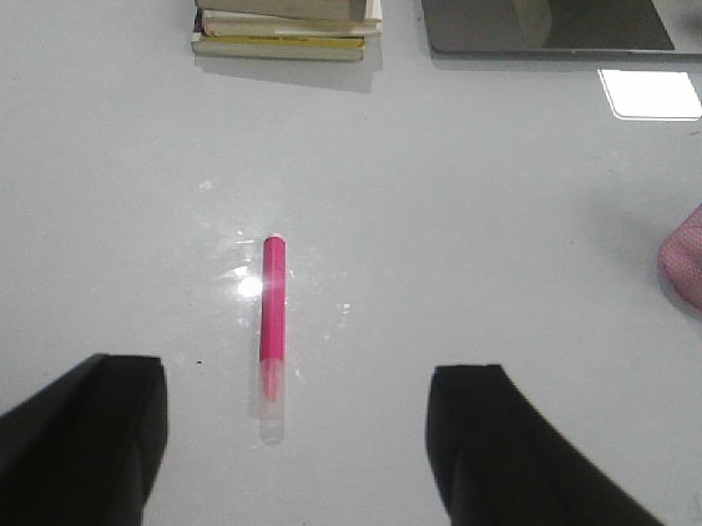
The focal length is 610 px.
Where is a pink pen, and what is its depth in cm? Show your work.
Location: (273, 277)
Edges: (272, 236), (272, 443)
Span in pixels = 443 - 236 = 207 px
Actual span ~ 14.2 cm
Depth = focal length * actual span / span in pixels = 610 * 14.2 / 207 = 41.8 cm
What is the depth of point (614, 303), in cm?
42.5
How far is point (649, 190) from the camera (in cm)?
47.9
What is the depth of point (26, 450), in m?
0.08
